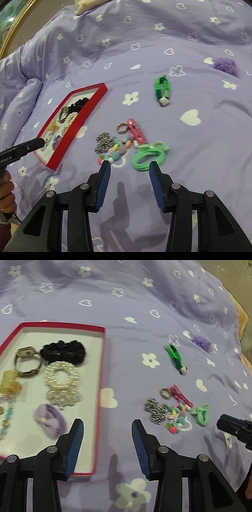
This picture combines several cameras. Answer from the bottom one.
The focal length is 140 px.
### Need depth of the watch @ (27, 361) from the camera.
approximately 216 millimetres

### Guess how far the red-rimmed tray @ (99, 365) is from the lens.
approximately 256 millimetres

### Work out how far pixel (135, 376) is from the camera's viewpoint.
approximately 267 millimetres

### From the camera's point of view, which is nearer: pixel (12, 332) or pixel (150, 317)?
pixel (12, 332)

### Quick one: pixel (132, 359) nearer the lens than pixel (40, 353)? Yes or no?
no

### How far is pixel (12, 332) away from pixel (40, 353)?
approximately 134 millimetres

